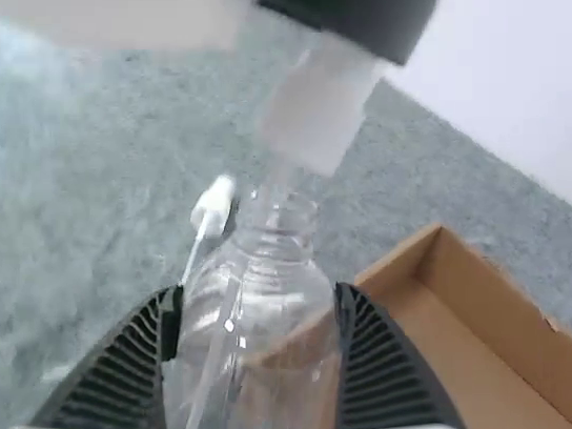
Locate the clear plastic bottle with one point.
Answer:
(250,370)

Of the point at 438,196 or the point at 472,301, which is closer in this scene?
the point at 472,301

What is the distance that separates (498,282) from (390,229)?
0.100 m

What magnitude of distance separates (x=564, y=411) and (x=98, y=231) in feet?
1.033

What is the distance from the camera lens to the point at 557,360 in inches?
11.34

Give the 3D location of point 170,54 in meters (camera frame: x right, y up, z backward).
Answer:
(-0.114, 0.159, -0.465)

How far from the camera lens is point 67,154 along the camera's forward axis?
1.140 feet

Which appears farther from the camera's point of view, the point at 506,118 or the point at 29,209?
the point at 506,118

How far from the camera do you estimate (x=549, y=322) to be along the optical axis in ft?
0.929

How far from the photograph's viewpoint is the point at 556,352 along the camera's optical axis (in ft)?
0.940

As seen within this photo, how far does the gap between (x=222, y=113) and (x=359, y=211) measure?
152mm

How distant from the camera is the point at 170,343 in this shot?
114mm

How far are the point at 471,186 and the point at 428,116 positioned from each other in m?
0.102

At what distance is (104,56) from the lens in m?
0.437

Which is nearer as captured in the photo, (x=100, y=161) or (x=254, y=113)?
(x=100, y=161)

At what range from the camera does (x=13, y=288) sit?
272 mm

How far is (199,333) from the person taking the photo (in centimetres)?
12.0

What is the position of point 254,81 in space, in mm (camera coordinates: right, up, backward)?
(-31, 132, -468)
